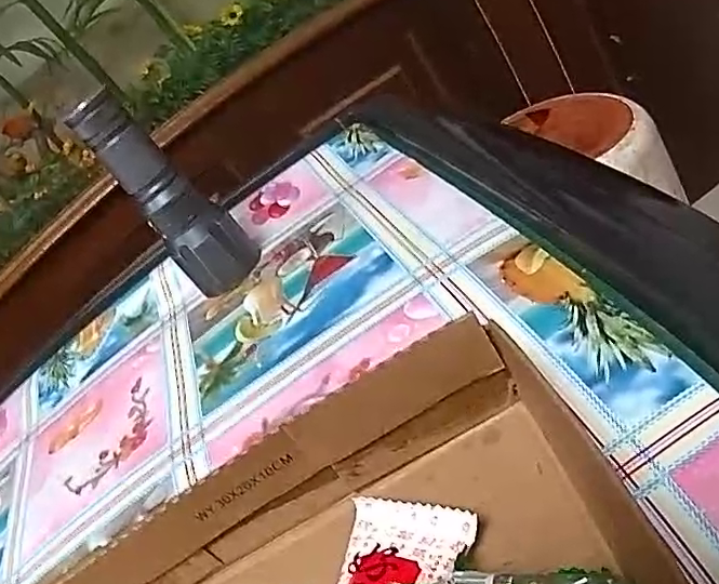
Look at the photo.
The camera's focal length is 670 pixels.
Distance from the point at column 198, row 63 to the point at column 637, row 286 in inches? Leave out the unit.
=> 44.2
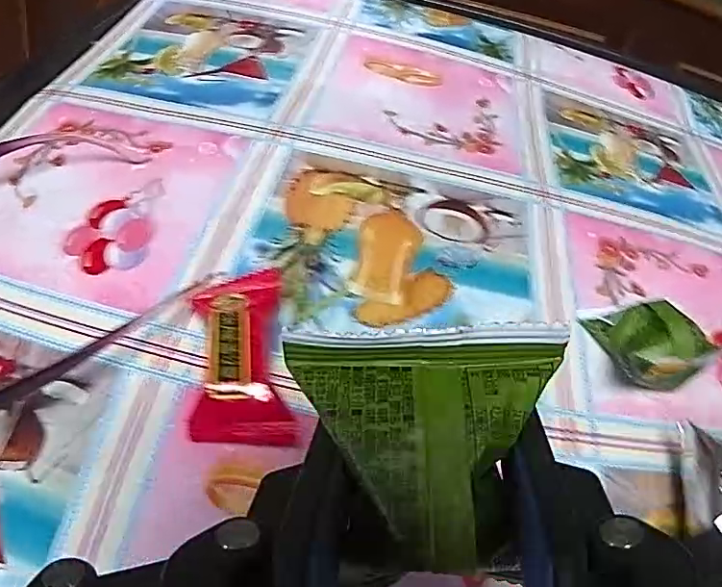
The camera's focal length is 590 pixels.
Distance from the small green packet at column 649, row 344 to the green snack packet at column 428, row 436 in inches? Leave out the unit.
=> 5.6
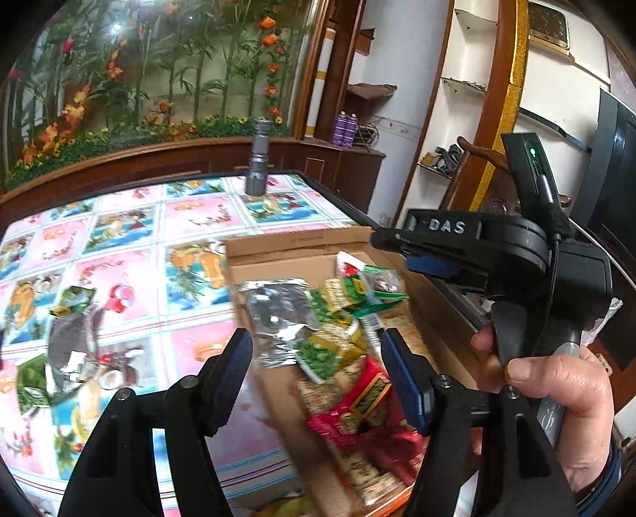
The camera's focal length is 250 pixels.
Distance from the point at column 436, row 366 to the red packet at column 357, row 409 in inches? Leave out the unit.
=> 4.9
